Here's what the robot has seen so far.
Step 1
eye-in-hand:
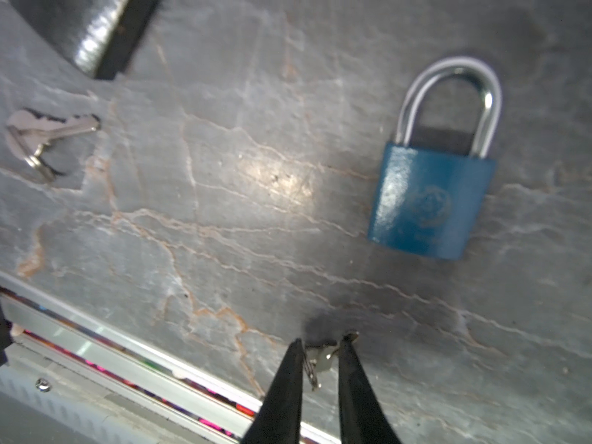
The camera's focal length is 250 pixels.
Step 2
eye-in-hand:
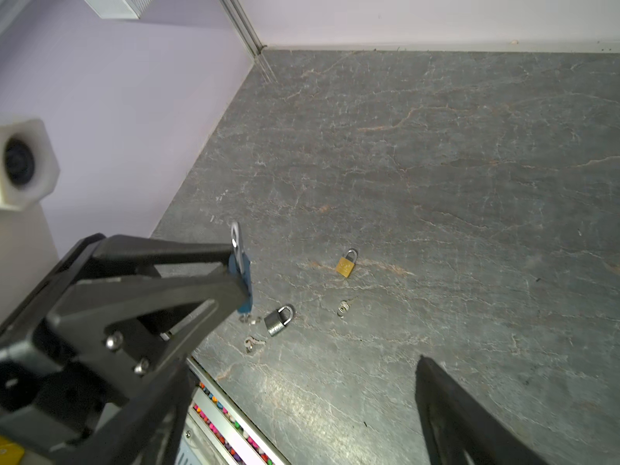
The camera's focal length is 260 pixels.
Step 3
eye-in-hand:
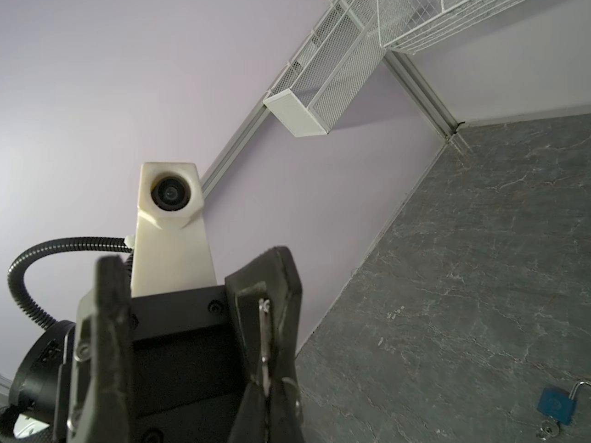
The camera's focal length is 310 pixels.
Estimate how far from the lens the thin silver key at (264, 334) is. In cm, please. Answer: Its depth is about 9.6 centimetres.
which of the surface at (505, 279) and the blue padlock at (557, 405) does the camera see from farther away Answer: The surface at (505, 279).
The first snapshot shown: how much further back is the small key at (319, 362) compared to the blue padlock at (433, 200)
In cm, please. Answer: Estimated 4.7 centimetres.
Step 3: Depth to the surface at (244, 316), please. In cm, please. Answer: Maybe 13.0 centimetres.
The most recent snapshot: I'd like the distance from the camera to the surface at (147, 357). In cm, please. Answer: Somewhere near 12.8 centimetres.
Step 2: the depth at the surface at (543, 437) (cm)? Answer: Roughly 29.2 centimetres.
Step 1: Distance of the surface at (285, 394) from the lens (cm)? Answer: That's 7.2 centimetres.
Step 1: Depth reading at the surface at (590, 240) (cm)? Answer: Somewhere near 5.7 centimetres.
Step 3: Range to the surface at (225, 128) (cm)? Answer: Approximately 63.2 centimetres.
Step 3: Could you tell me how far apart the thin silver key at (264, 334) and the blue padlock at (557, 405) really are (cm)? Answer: I'd say 40.9 centimetres.
